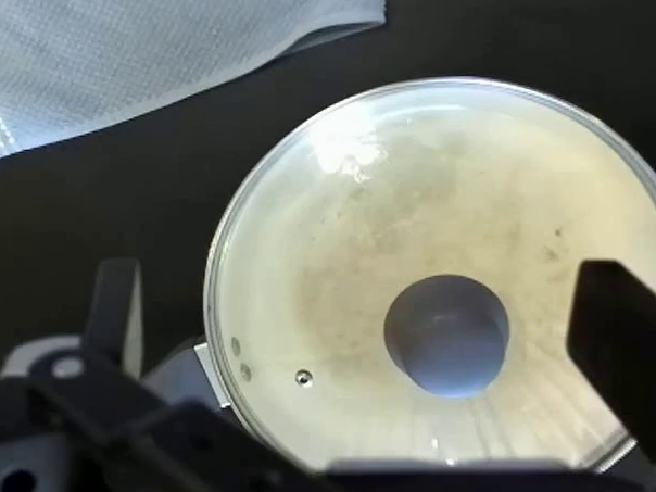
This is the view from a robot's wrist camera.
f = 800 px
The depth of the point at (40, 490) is 11.2 cm.
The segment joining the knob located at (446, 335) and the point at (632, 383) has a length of 28.5 cm.
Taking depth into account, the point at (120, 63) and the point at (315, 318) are 21.7 cm apart.
